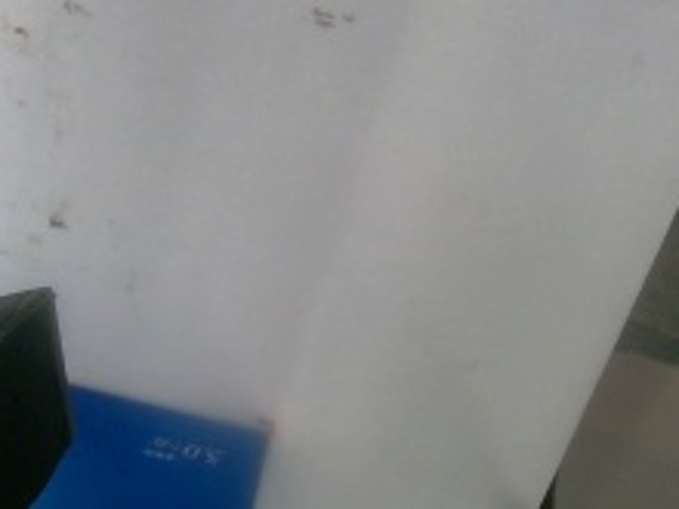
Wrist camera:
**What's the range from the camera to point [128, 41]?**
About 268 millimeters.

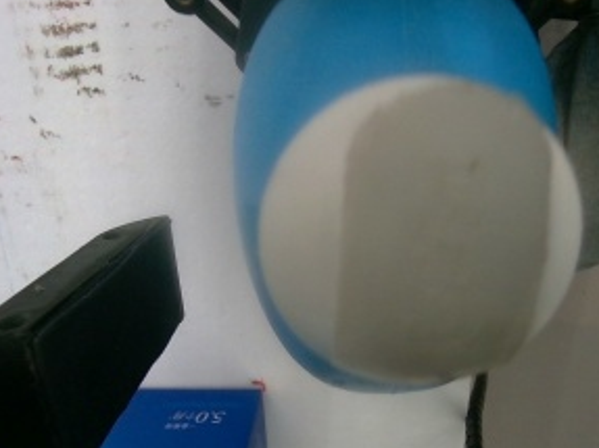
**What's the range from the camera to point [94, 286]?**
About 84 millimeters.

